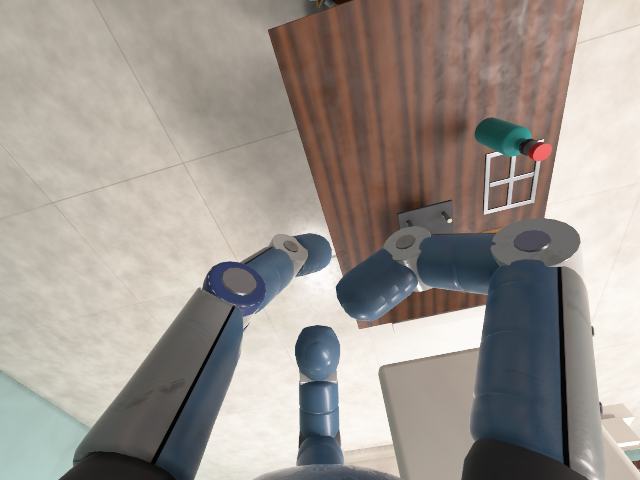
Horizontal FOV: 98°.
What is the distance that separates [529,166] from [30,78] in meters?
1.95

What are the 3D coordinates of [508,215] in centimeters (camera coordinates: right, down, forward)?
(54.8, -7.1, 81.3)

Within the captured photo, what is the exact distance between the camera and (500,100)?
2.122 ft

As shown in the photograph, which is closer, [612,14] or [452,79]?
[452,79]

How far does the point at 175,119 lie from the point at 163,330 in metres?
1.57

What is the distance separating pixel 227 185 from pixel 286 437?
2982 millimetres

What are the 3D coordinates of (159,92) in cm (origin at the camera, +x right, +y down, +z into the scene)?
(-72.8, -66.9, 126.7)

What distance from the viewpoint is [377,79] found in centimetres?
61.7

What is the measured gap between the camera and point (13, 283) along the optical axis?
183.8 cm

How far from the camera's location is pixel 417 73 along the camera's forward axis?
61.3 centimetres

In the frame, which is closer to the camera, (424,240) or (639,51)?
(424,240)

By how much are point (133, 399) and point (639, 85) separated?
2.11m

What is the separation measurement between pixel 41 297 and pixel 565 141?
130.90 inches

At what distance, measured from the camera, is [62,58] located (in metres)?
1.19

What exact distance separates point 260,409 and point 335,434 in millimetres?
3170

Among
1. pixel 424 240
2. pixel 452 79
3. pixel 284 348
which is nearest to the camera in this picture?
pixel 424 240

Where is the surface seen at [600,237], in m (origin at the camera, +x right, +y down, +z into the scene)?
(1.775, -0.016, 1.768)

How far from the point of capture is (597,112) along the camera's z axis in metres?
1.36

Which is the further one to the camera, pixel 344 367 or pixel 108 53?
pixel 344 367

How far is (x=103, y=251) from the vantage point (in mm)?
1722

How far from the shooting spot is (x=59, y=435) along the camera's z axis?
2.62 metres

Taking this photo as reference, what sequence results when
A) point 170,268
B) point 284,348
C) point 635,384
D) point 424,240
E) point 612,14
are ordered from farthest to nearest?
point 635,384, point 284,348, point 170,268, point 612,14, point 424,240

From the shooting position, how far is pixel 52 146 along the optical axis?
138.0 centimetres
